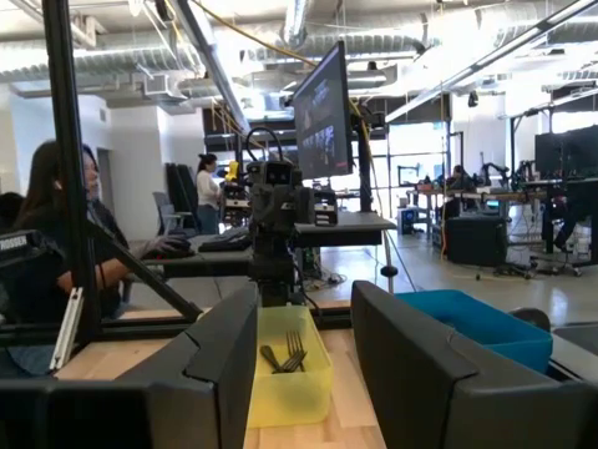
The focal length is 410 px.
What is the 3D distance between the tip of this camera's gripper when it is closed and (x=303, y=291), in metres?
0.683

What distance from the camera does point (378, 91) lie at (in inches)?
210.99

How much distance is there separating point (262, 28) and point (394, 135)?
2447mm

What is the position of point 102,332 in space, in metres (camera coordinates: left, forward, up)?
(0.380, 0.752, -0.209)

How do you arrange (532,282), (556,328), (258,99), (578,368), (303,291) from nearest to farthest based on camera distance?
(303,291) < (578,368) < (556,328) < (532,282) < (258,99)

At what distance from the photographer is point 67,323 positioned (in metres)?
0.682

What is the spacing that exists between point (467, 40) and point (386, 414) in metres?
4.471

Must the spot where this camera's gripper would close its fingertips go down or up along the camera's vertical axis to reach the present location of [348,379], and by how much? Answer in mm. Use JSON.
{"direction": "down", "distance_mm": 199}

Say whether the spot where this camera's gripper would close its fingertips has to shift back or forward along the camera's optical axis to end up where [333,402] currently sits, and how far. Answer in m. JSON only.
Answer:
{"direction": "forward", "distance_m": 0.403}

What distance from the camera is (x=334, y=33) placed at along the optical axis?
3757 millimetres

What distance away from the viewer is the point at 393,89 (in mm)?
5333

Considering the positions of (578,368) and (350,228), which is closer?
(350,228)

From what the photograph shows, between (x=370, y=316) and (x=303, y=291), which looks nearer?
(x=370, y=316)

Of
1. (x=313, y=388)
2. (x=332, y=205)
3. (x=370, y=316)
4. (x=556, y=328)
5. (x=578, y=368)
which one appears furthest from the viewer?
(x=556, y=328)

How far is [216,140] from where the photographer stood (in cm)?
521.8

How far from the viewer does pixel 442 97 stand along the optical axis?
212.26 inches

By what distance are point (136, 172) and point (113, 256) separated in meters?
4.878

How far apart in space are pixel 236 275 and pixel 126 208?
4506mm

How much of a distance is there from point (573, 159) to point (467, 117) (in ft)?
5.107

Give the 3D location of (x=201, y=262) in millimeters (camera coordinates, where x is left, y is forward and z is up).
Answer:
(302, 1221, -117)

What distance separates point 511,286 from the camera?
377.2 cm

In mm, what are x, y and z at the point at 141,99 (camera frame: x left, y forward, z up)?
(2084, 5186, 1651)

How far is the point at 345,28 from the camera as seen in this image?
3.729 metres

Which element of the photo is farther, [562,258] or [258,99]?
[258,99]

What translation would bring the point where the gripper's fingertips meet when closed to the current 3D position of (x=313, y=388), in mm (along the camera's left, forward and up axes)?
(-12, 344, -165)

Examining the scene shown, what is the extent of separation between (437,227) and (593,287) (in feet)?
6.882

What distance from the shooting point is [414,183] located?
542.6 centimetres
